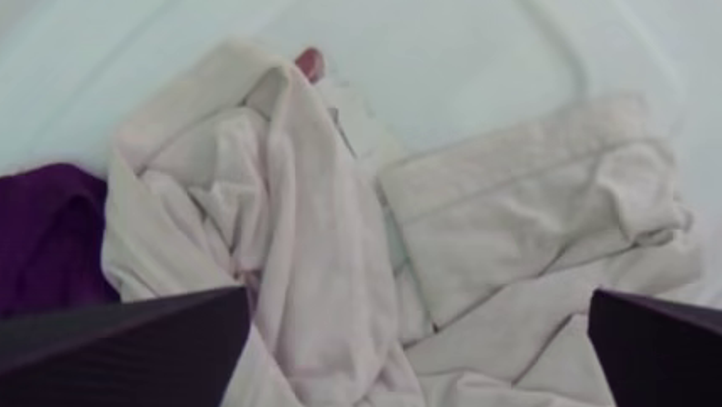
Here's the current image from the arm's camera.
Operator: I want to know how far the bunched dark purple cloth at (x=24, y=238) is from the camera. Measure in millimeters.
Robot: Approximately 208 mm
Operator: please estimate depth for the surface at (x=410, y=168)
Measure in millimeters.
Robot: Approximately 221 mm
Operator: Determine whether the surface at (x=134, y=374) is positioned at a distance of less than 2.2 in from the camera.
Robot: No
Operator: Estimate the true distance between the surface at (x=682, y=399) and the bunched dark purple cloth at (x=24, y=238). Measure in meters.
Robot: Approximately 0.228 m
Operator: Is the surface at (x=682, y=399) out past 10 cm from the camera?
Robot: No
